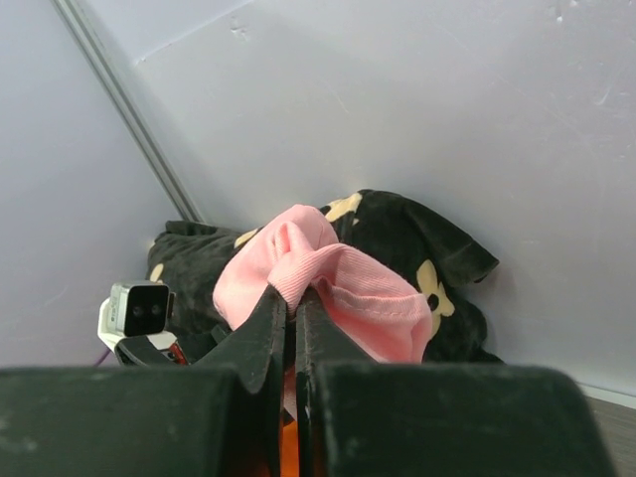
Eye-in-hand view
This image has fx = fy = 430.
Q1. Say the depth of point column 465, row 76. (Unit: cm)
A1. Its depth is about 45 centimeters.

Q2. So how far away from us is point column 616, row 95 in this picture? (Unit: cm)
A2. Estimated at 39 centimeters.

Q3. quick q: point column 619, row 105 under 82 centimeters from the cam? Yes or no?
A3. yes

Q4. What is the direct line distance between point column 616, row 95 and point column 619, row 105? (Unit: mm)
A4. Roughly 10 millimeters in a straight line.

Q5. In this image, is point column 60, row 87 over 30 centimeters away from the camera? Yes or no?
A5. yes

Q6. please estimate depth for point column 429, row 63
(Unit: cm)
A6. Somewhere near 47 centimeters.

